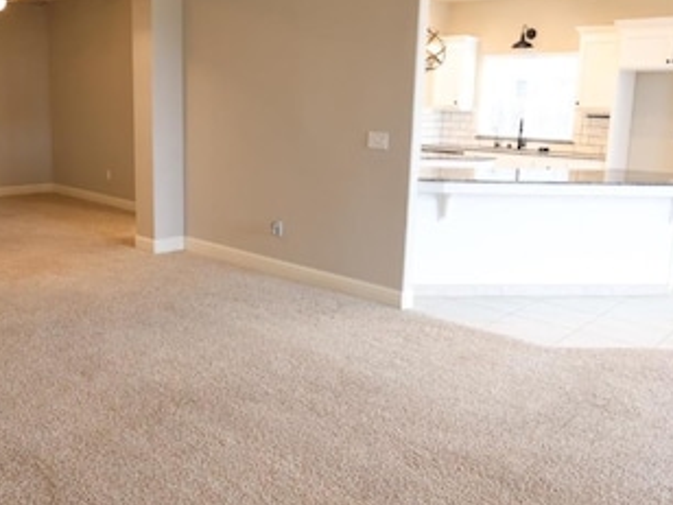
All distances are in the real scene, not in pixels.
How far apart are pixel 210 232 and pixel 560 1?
465 cm

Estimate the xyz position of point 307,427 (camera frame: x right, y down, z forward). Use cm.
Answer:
(-13, 72, 270)

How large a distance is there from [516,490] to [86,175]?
24.7 feet

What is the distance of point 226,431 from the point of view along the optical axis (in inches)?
103

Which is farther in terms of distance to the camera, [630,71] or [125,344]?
[630,71]

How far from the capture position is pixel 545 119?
7622mm

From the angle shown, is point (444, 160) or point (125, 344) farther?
point (444, 160)

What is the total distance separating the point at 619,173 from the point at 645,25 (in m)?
1.97

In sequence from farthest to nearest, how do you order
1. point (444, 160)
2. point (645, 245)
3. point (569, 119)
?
point (569, 119), point (444, 160), point (645, 245)

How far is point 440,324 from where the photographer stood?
4037 millimetres

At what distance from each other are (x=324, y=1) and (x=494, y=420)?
3.01 meters

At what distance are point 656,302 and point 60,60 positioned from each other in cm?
772

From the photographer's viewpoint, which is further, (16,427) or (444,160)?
(444,160)

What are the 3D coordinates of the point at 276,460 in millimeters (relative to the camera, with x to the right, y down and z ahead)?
(-233, 774, 2443)

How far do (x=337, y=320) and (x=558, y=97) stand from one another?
488 centimetres

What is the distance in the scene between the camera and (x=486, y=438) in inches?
106

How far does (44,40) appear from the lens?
850 centimetres

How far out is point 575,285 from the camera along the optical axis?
16.0 feet

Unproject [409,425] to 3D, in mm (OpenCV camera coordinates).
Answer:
(301, 720, 2764)

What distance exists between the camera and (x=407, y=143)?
4.09 m

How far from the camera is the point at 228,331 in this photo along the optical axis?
3763 mm

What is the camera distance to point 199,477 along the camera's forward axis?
7.54ft

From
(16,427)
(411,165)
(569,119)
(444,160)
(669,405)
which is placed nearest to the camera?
(16,427)
